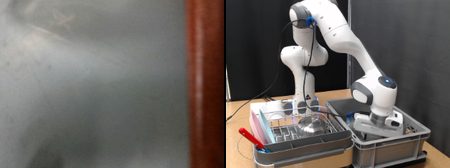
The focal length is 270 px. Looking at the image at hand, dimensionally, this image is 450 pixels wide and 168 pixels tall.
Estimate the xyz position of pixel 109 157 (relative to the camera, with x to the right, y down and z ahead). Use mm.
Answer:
(-1, 18, 66)

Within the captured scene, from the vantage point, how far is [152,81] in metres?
0.065

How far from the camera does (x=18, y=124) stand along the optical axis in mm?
68

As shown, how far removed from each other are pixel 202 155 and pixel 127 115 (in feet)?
0.066

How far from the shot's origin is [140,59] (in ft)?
0.215

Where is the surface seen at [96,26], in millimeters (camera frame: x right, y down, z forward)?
(-4, -14, 67)

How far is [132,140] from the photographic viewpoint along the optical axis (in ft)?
0.215

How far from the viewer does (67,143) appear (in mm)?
67

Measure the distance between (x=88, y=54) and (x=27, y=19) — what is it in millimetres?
17

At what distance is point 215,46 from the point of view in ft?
0.206

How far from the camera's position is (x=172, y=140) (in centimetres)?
6.5

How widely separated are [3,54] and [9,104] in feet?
0.040

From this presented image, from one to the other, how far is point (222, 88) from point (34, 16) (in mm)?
48

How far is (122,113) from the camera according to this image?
6.6 cm

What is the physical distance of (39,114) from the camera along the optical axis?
68 mm

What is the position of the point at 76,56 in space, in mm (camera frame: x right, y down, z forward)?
(-9, -7, 67)
